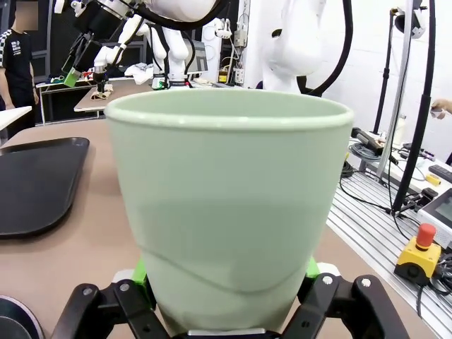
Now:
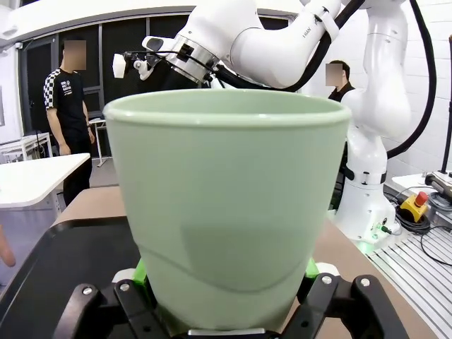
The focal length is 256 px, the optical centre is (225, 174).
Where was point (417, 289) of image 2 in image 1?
[332, 218]
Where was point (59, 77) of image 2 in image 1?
[10, 37]
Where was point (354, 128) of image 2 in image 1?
[269, 71]
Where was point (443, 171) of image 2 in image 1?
[375, 132]
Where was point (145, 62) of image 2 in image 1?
[80, 2]
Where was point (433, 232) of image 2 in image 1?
[354, 176]
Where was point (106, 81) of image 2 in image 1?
[52, 43]
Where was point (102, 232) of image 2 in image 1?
[35, 152]
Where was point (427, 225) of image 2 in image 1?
[349, 170]
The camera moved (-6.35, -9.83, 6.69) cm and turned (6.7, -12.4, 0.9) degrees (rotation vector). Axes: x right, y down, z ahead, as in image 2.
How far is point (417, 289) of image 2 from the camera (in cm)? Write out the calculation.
Match in image 1: (332, 218)
Lens distortion: too large to triangulate
Depth ≈ 42.1 cm
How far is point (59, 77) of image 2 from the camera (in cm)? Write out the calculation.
Match in image 1: (10, 37)
Lens distortion: too large to triangulate
Depth ≈ 154.2 cm
